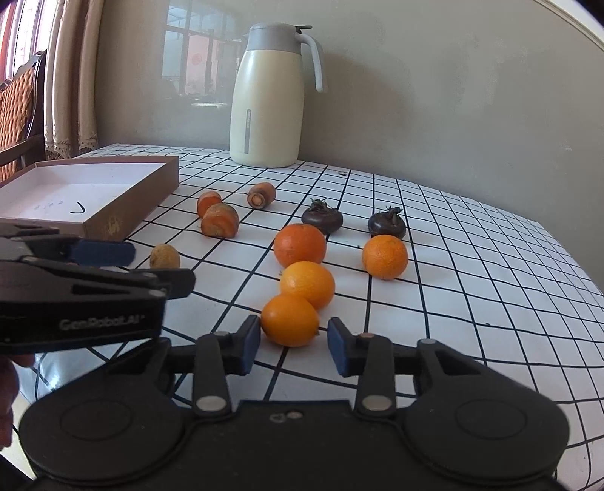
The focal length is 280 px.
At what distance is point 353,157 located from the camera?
1.812 ft

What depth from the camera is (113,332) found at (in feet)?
0.282

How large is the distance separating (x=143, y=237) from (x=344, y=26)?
0.535 metres

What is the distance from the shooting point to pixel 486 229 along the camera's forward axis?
37.6 centimetres

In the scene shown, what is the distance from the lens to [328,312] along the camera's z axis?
0.195 meters

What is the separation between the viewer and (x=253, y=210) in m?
0.328

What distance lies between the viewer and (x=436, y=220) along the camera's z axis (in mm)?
373

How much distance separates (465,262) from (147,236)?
344mm

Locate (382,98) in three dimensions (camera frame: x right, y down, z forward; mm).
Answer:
(174, -315, 478)

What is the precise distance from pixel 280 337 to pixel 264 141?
0.395 metres

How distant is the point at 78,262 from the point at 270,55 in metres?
0.427

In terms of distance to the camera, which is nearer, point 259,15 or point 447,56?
point 447,56

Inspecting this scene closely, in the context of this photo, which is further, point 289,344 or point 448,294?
point 448,294

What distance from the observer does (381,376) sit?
6.8cm

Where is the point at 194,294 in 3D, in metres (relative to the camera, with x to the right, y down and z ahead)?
(-0.073, 0.027, 0.196)

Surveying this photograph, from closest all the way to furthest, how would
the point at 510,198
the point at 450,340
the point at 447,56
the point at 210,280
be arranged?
the point at 450,340 < the point at 210,280 < the point at 447,56 < the point at 510,198

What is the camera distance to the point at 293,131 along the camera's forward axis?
467mm

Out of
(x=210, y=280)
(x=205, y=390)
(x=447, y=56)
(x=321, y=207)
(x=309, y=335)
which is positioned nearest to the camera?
(x=205, y=390)

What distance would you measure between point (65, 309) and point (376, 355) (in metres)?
0.102

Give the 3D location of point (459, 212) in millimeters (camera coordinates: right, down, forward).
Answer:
(283, -76, 421)

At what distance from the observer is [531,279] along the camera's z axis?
0.260m

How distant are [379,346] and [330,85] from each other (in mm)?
554
